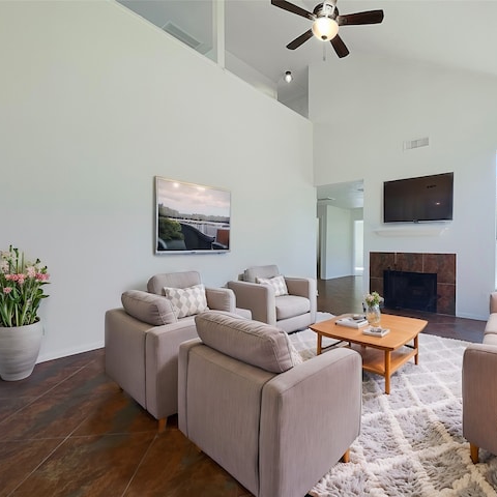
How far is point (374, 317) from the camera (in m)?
2.797
